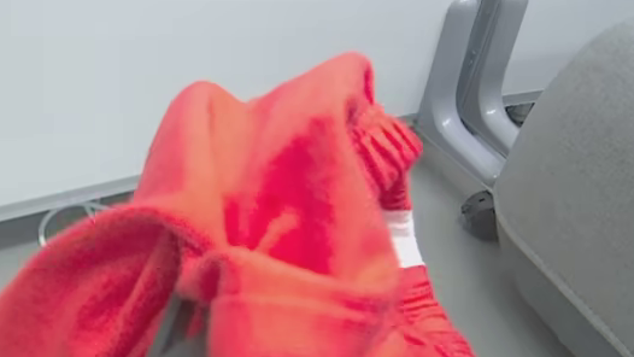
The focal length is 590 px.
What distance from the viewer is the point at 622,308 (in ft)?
1.64

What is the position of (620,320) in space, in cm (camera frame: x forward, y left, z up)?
(50.2, -24.7, -11.7)

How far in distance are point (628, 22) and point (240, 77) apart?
1.206 feet

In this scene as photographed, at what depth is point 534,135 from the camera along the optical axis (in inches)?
22.74

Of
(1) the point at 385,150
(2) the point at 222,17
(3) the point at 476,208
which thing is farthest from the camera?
(3) the point at 476,208

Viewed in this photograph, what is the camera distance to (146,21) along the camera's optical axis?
0.57m

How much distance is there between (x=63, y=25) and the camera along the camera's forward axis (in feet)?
1.74

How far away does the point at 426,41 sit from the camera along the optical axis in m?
0.76

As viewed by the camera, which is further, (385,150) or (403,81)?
(403,81)

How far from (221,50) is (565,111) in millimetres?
337

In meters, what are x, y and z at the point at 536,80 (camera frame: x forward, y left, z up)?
(0.923, -0.323, 0.143)

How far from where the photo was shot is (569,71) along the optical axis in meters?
0.55

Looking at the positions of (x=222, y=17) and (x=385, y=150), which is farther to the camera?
(x=222, y=17)

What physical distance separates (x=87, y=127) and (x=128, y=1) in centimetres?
14.1

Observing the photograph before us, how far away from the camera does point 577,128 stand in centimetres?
52.8

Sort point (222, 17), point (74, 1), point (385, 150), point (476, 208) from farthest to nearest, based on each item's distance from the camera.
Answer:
point (476, 208), point (222, 17), point (74, 1), point (385, 150)

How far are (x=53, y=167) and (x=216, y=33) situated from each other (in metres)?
0.23

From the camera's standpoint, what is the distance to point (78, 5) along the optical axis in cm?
52.7

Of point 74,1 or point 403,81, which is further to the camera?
point 403,81

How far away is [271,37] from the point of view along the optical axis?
2.131 ft

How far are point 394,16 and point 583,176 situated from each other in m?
0.30

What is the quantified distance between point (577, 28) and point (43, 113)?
28.67 inches

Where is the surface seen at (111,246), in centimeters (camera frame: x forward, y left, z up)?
(9.5, 3.4, -1.1)
